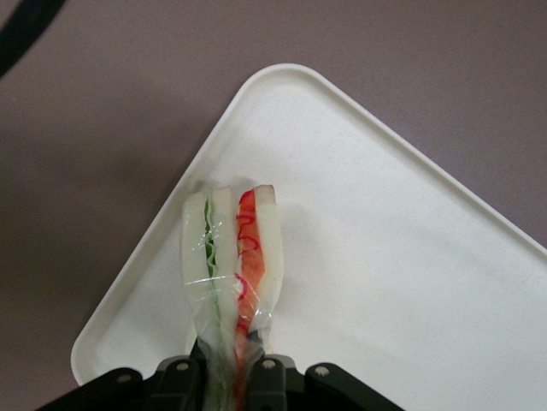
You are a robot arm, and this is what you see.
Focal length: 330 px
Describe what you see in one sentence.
A black gripper holds a sandwich in clear plastic wrap over a white tray on a plain brownish-grey surface.
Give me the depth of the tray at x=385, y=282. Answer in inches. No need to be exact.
Roughly 9 inches.
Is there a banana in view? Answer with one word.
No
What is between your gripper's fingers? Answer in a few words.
A wrapped sandwich
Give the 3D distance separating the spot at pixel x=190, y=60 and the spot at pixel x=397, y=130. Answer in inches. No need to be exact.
6 inches
